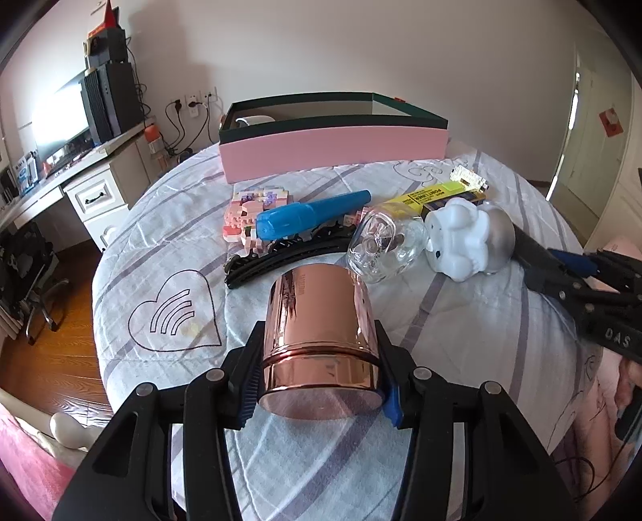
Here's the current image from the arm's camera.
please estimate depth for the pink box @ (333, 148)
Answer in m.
0.245 m

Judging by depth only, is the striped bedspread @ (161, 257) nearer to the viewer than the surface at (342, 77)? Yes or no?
yes

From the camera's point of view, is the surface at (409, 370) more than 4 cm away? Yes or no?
yes

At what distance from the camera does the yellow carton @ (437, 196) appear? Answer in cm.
18.8 cm

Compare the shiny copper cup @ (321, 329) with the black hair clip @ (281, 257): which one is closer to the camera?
the shiny copper cup

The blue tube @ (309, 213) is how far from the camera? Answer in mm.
144 mm

